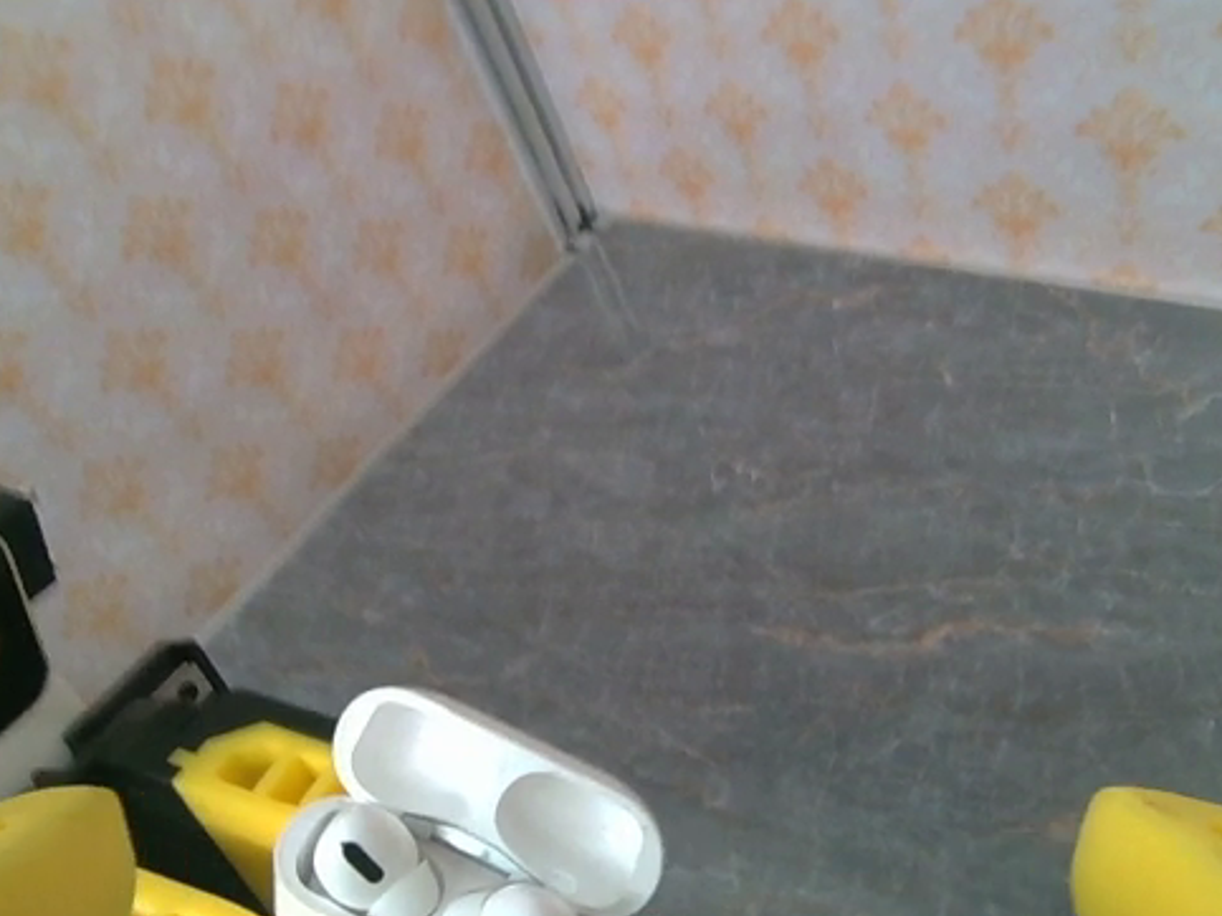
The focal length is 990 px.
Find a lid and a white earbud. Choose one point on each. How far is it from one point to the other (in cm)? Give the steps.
Lid: at (418, 752), depth ≈ 17.2 cm
White earbud: at (373, 866), depth ≈ 15.7 cm
Difference in the image plane ≈ 1.5 cm
Depth difference = 17.2 - 15.7 = 1.5 cm
Total distance = sqrt(difference in the image plane^2 + depth difference^2) = sqrt(1.5^2 + 1.5^2) = 2.1 cm
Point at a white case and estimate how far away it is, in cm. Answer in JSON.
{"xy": [502, 808], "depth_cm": 16.7}
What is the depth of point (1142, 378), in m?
0.58
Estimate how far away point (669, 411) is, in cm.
70.5
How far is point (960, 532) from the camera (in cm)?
55.0
